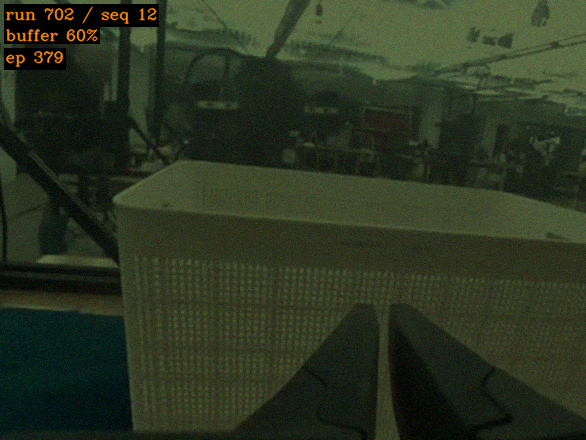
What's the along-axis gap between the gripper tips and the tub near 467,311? about 163 mm
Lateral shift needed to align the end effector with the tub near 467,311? right: 62 mm
